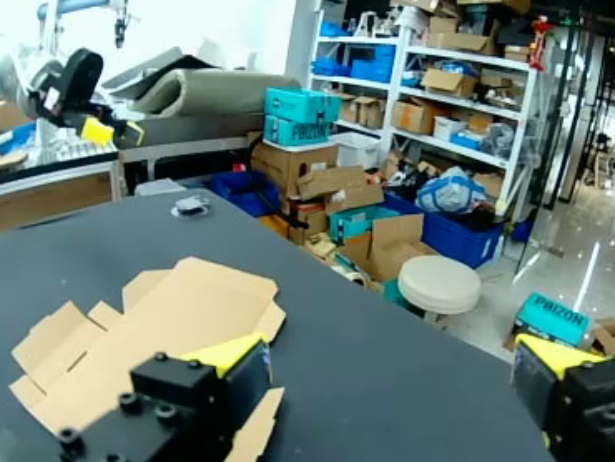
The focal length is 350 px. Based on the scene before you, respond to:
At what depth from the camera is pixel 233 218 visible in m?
0.795

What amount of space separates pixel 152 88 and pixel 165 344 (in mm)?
1994

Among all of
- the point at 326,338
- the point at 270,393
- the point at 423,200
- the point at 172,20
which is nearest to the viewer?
the point at 270,393

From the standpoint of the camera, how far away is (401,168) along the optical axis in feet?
8.904

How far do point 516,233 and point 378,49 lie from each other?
199.0 centimetres

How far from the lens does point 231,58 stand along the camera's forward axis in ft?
9.672

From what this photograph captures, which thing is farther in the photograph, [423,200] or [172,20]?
[172,20]

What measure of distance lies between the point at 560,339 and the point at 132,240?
1636mm

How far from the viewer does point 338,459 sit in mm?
298

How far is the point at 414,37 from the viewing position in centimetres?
243.4

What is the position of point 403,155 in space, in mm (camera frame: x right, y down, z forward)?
(804, -644, 2838)

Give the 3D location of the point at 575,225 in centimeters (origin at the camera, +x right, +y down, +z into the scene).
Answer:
(300.1, -1.8, 309.6)

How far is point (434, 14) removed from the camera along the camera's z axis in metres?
2.160

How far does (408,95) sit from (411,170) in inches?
26.18

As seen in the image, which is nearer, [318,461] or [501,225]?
[318,461]

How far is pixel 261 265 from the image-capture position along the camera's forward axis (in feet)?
2.066

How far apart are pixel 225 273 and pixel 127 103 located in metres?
2.241

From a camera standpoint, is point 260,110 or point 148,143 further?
point 260,110

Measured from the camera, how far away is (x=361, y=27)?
292.0 cm

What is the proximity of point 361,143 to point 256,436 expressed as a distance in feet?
8.759

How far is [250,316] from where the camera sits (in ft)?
1.614

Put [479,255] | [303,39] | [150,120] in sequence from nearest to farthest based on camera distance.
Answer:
1. [150,120]
2. [479,255]
3. [303,39]

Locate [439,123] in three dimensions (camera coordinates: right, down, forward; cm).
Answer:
(102.0, -84.7, 250.7)
